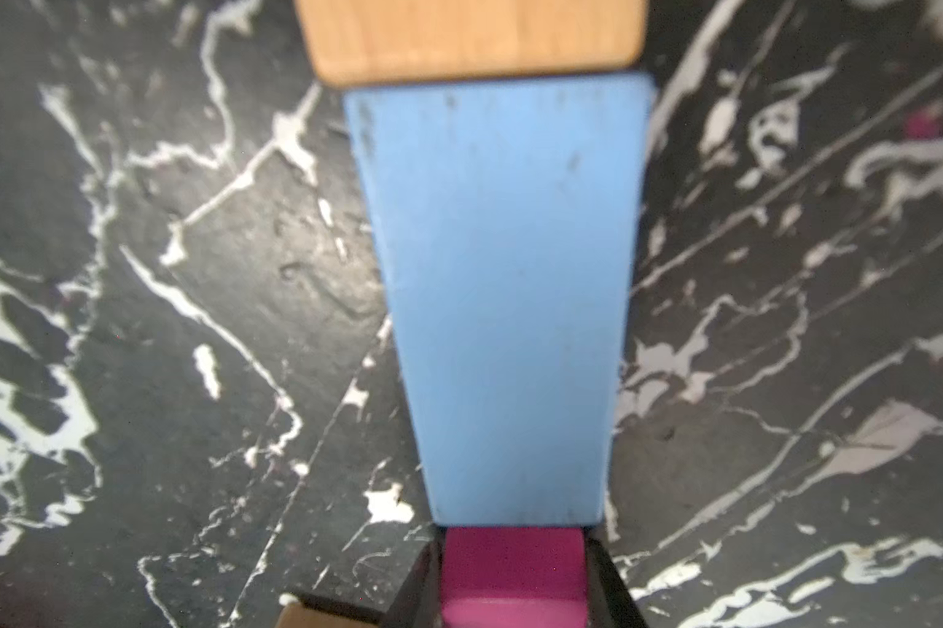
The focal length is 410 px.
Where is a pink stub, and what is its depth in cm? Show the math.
Position in the image: (505, 589)
Edges: (441, 597), (585, 597)
Apparent span = 585 - 441 = 144 px
Physical span ≈ 2.8 cm
Distance = focal length * physical span / apparent span = 410 * 2.8 / 144 = 8.0 cm
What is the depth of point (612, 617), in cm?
7.0
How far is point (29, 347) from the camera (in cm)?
7.1
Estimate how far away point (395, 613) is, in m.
0.068
